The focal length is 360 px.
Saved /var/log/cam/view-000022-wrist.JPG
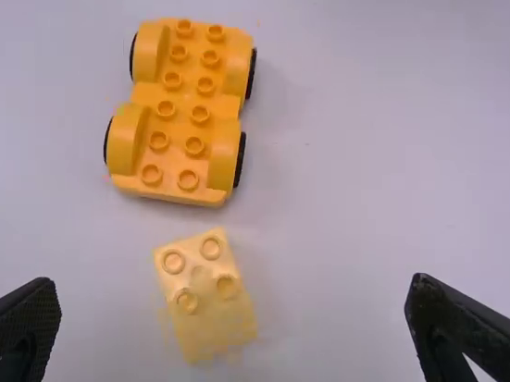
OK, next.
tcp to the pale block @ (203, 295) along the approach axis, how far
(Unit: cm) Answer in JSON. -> {"answer_cm": 3.9}
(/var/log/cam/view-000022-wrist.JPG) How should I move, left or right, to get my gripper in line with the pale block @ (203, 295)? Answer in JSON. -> {"answer": "left"}
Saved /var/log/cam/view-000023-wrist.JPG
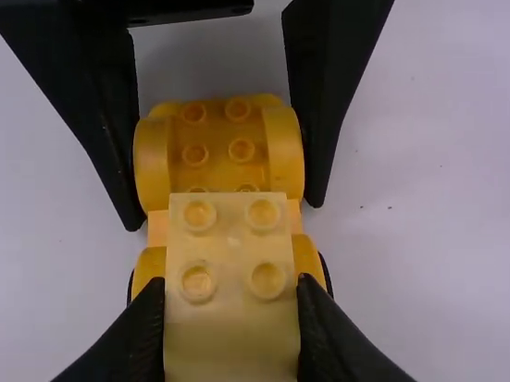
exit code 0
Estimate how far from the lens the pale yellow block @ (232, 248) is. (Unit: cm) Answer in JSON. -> {"answer_cm": 9.3}
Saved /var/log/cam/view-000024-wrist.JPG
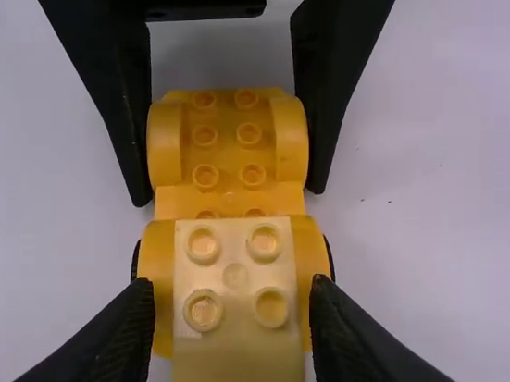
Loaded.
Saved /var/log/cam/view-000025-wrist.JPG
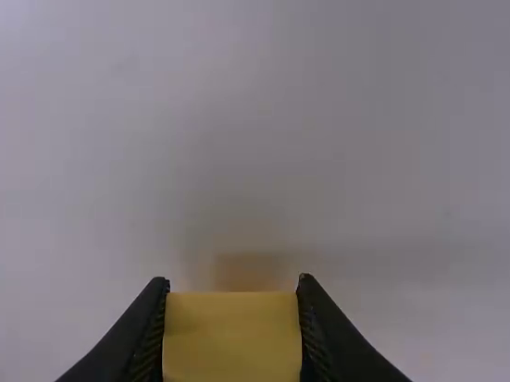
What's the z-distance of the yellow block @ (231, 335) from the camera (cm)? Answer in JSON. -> {"answer_cm": 8.4}
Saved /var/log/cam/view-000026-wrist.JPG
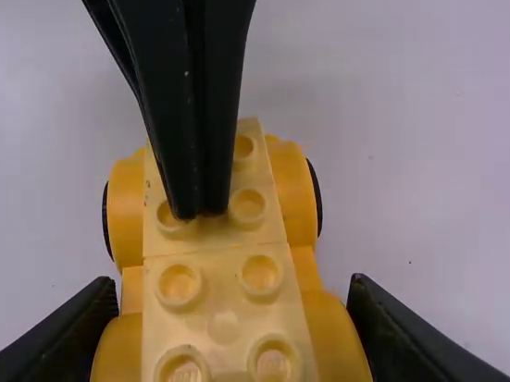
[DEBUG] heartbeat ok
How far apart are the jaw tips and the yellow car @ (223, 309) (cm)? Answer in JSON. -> {"answer_cm": 2.2}
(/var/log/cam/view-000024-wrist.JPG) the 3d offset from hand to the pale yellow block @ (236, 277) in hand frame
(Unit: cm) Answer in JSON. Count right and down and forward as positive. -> {"right_cm": 0.1, "down_cm": -0.6, "forward_cm": 0.2}
